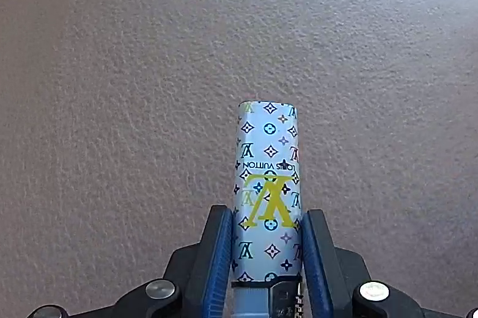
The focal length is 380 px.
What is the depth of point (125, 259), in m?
0.150
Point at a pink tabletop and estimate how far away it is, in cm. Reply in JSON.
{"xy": [80, 100], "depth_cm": 18.7}
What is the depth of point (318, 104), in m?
0.220
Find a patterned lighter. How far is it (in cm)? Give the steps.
Pixel: (268, 191)
Edge pixels: (234, 213), (302, 214)
Size in pixels = √((302 − 234)² + (214 − 213)²) = 68 px
Real size ≈ 2.2 cm
Depth = focal length × real size ÷ size in pixels = 380 × 2.2 ÷ 68 = 12.3 cm
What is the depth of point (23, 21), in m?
0.206
